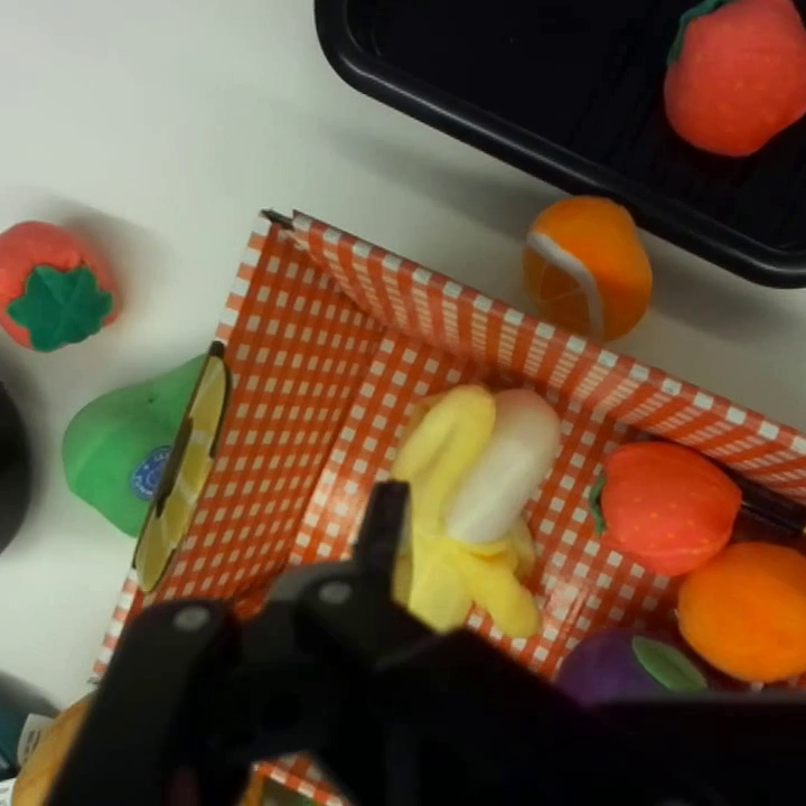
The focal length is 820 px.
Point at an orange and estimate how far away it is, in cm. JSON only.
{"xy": [761, 617], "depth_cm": 29.4}
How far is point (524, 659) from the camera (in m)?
0.36
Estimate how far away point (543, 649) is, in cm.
36.0
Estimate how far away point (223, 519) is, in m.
0.31
